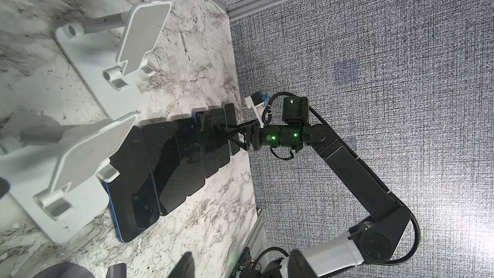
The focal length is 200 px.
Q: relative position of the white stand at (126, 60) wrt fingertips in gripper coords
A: left by 5.0 in, up by 2.7 in, forward by 7.3 in
